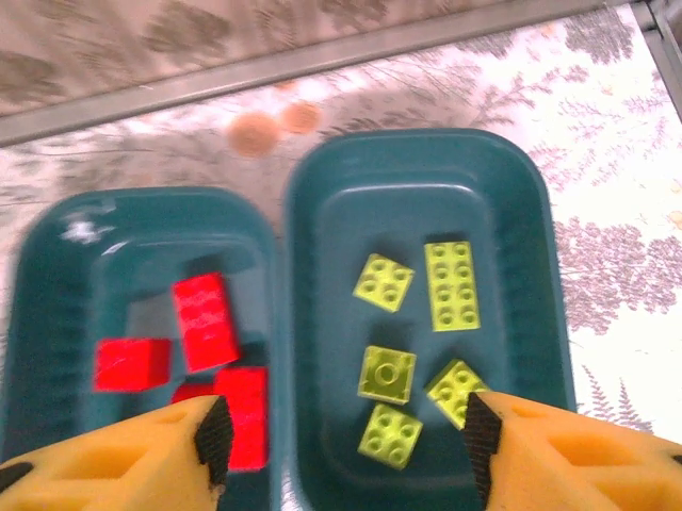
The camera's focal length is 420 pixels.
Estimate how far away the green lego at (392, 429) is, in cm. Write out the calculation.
True size ≈ 3.4 cm
Endpoints: (379, 461), (401, 412)
Apparent size = √((401 - 379)² + (461 - 412)²) = 54 px
Depth = focal length × true size / apparent size = 420 × 3.4 / 54 = 26.4 cm
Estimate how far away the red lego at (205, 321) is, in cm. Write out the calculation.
True size ≈ 6.3 cm
Endpoints: (194, 277), (216, 365)
Apparent size = √((216 - 194)² + (365 - 277)²) = 91 px
Depth = focal length × true size / apparent size = 420 × 6.3 / 91 = 29.1 cm
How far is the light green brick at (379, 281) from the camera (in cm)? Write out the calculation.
True size ≈ 3.3 cm
Endpoints: (361, 273), (405, 292)
Apparent size = √((405 - 361)² + (292 - 273)²) = 48 px
Depth = focal length × true size / apparent size = 420 × 3.3 / 48 = 28.9 cm
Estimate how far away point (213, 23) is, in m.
0.325
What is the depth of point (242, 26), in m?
0.334
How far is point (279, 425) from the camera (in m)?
0.232
